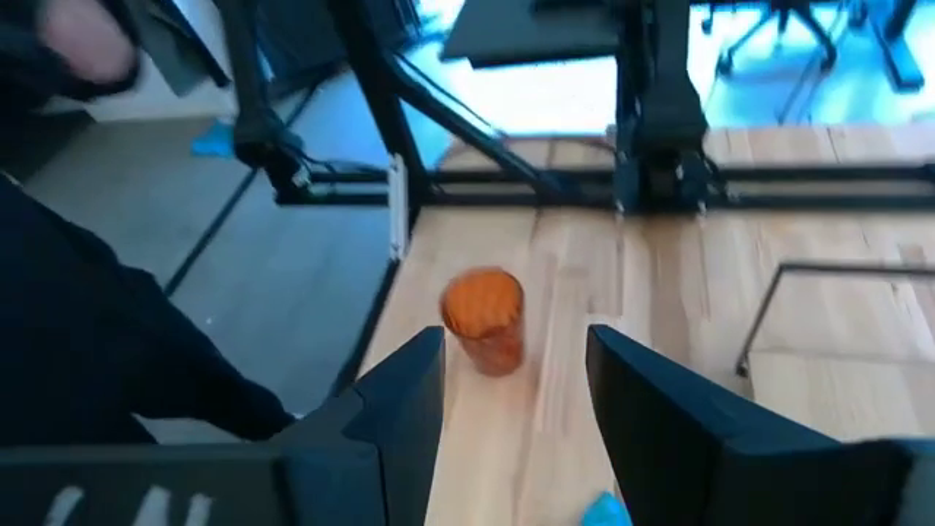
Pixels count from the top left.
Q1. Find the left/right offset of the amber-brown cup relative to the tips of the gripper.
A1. Left 0.4 cm.

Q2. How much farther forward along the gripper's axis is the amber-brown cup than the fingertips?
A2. Roughly 37.7 cm.

